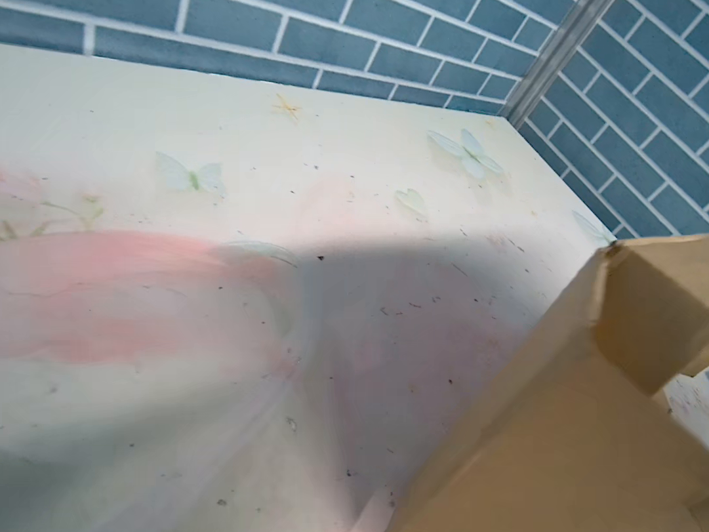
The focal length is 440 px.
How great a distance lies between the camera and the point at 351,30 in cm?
49.2

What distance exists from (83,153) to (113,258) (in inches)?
3.04

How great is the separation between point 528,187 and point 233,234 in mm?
445

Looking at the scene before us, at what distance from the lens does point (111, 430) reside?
0.188 meters

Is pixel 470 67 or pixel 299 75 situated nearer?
pixel 299 75

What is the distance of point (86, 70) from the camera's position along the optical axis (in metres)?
0.330

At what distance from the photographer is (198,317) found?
0.790ft

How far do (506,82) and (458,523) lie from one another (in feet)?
2.375

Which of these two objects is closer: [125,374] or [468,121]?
[125,374]

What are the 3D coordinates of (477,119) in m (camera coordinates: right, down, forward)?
(0.187, -0.202, 0.673)

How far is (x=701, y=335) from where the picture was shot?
0.358 feet

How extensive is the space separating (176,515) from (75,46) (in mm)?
339

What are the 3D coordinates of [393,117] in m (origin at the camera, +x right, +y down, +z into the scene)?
(0.047, -0.158, 0.525)

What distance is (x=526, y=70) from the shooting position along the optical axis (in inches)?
29.59

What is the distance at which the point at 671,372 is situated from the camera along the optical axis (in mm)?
114

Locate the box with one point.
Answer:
(562, 444)

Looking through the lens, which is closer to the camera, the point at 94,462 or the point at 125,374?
the point at 94,462

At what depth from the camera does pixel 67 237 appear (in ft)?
0.786
